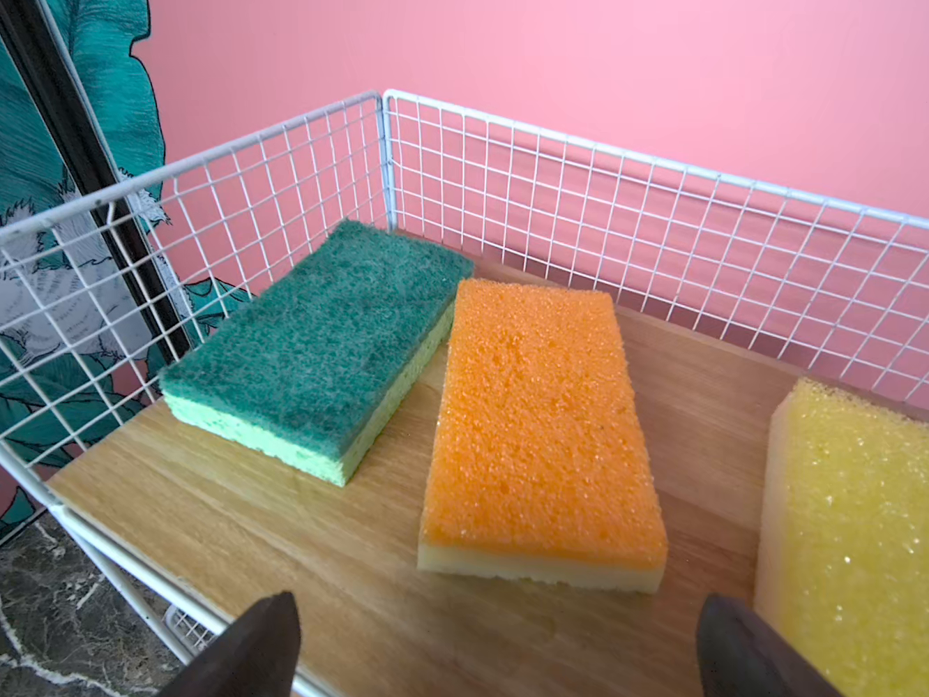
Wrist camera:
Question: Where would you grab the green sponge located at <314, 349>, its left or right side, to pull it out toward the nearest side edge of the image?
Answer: left

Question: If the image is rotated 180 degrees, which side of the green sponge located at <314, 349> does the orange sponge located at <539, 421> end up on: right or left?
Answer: left

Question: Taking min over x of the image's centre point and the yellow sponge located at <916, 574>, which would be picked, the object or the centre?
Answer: the centre

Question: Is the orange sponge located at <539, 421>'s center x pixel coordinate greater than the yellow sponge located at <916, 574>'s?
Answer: no

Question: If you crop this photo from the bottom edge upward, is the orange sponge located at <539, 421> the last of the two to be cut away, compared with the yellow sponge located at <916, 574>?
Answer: yes

